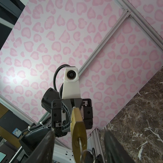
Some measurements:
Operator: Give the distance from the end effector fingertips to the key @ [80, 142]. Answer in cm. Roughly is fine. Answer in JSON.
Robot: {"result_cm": 1}
